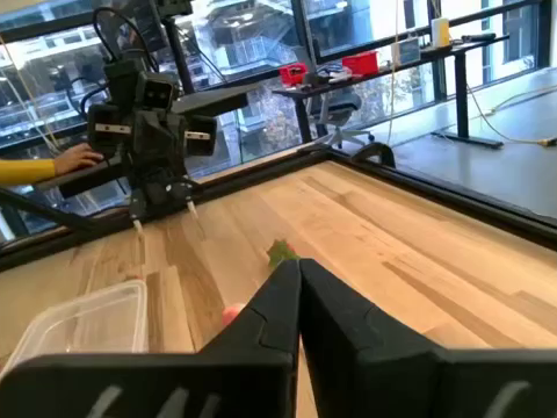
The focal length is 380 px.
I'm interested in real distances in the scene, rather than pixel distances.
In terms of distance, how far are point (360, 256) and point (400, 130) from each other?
350.7 centimetres

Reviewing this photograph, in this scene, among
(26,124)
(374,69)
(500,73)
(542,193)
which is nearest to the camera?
(542,193)

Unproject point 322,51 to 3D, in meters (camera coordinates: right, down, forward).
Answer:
(0.410, -1.494, 3.605)

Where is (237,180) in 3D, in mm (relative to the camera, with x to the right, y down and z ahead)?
(-87, -60, 797)

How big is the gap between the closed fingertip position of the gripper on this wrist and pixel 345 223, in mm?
441

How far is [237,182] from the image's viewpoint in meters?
0.788

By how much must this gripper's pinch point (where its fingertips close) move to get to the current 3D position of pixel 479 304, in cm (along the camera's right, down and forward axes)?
(17.3, 6.6, 23.2)

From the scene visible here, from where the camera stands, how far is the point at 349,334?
2.52 inches

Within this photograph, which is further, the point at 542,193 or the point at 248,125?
the point at 248,125

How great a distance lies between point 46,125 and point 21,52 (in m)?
0.620

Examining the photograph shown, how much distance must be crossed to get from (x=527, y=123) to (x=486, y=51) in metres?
1.392

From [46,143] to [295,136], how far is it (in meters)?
2.318

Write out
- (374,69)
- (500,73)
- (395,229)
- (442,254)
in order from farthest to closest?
(500,73)
(374,69)
(395,229)
(442,254)

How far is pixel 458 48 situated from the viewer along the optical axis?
2.604m

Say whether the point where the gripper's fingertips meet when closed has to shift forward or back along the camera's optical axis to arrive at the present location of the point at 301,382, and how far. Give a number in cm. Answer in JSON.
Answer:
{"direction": "forward", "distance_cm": 19.7}

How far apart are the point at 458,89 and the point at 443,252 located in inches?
123.82

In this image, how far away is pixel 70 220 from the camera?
0.695 metres

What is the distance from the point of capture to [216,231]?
61.9 cm

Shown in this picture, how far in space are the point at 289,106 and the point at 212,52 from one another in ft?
2.808

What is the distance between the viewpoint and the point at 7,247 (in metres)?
0.726

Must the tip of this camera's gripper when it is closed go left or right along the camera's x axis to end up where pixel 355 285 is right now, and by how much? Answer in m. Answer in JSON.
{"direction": "right", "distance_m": 0.076}

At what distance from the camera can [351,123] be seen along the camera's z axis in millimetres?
3718

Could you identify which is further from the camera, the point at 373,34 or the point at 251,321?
the point at 373,34

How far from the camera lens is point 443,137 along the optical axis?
3397 millimetres

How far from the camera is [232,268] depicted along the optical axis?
0.499 metres

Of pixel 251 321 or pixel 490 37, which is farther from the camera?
pixel 490 37

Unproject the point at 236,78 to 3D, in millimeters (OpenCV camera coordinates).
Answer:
(-401, -1229, 3549)
